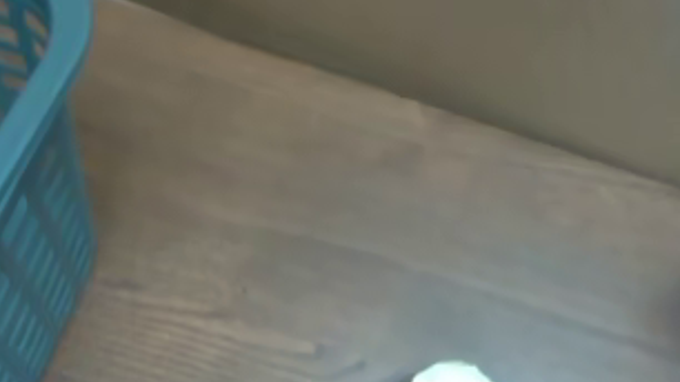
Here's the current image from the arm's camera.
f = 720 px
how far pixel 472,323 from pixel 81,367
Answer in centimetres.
30.9 centimeters
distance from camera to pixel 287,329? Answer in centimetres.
57.9 centimeters
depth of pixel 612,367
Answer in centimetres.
58.5 centimeters
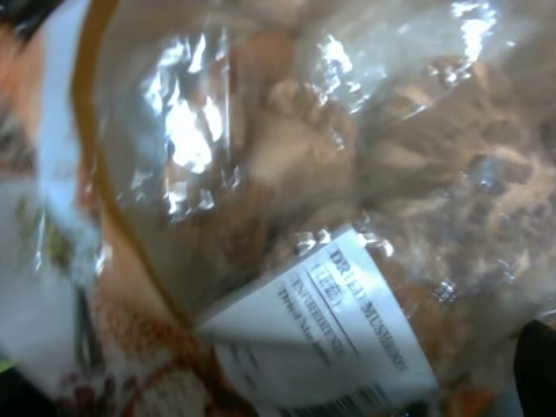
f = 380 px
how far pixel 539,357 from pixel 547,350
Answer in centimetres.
0.3 centimeters
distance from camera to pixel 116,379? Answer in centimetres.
8.2 centimeters
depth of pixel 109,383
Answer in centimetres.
8.1 centimeters
